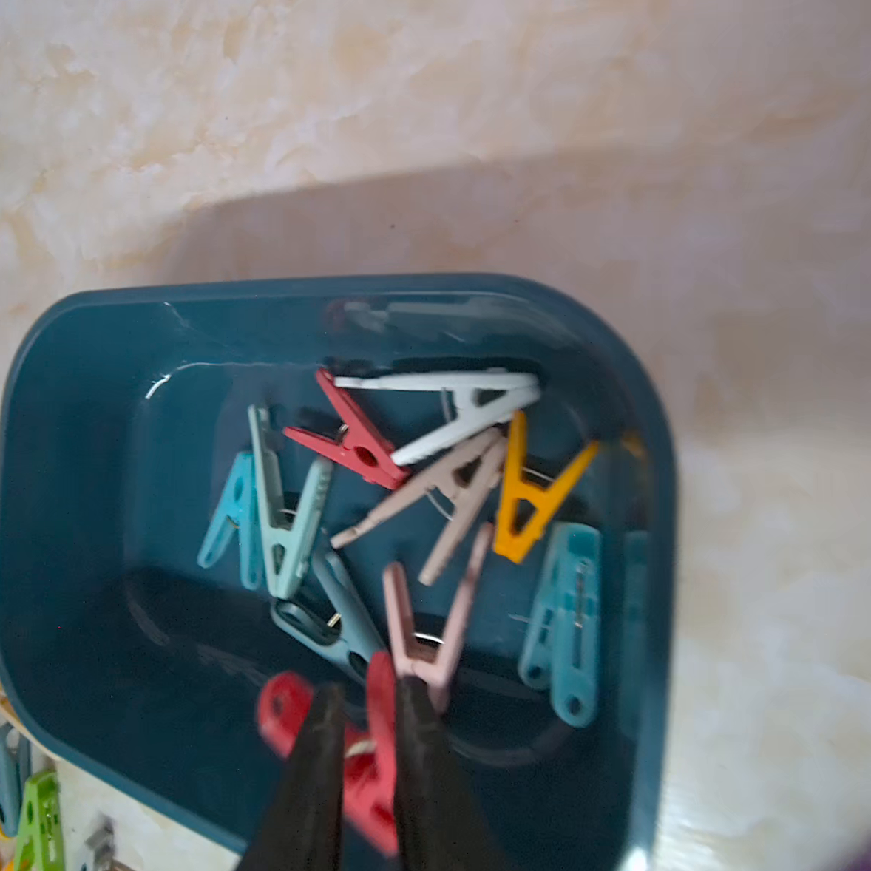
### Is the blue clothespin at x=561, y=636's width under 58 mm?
yep

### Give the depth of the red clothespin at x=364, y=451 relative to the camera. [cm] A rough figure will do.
20 cm

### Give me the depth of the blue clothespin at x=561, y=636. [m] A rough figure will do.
0.16 m

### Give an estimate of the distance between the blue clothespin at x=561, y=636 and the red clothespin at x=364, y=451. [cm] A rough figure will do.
9 cm

